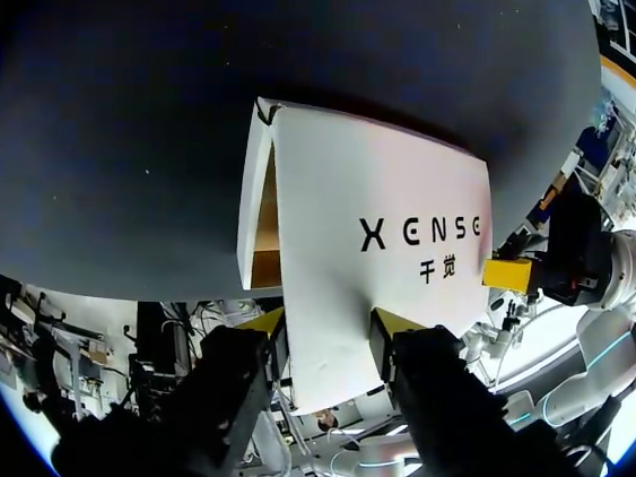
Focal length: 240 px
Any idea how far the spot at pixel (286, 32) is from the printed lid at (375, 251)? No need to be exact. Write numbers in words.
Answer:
Thirteen centimetres.
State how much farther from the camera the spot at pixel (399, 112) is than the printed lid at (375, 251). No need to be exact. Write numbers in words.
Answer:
Three centimetres.
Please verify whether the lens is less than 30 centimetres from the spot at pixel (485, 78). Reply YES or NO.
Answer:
YES.
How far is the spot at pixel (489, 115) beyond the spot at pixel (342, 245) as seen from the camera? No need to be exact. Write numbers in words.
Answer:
Six centimetres.
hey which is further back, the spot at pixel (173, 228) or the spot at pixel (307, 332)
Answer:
The spot at pixel (173, 228).
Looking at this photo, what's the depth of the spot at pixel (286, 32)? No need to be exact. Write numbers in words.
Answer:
Nine centimetres.
